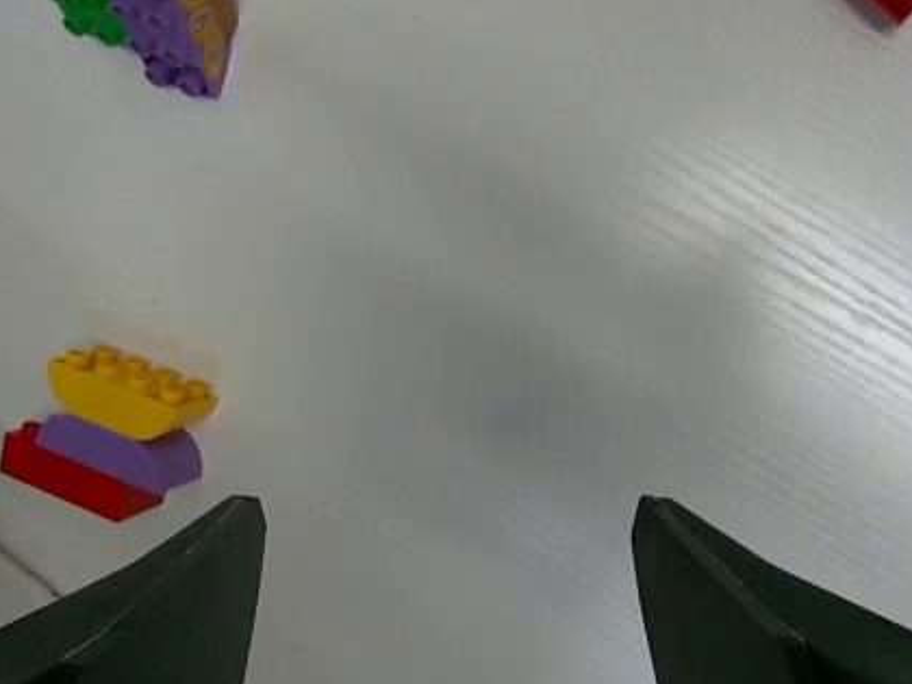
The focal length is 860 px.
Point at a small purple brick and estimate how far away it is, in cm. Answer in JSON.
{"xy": [159, 465], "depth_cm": 34.7}
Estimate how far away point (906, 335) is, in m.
0.287
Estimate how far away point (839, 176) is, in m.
0.286
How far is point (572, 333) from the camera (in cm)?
31.9
